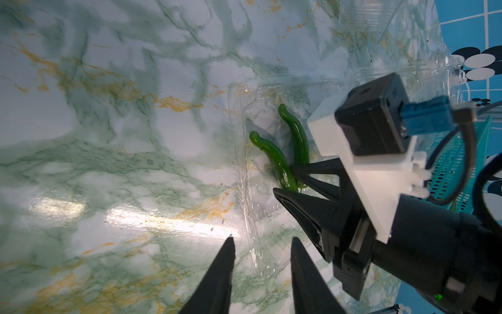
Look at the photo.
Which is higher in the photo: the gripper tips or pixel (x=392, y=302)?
the gripper tips

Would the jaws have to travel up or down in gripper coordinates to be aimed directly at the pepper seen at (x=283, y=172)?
down

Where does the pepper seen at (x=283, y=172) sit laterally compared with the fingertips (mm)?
right by 29 mm

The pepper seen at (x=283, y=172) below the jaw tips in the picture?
no

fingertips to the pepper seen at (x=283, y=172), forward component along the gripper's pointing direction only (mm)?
115 mm

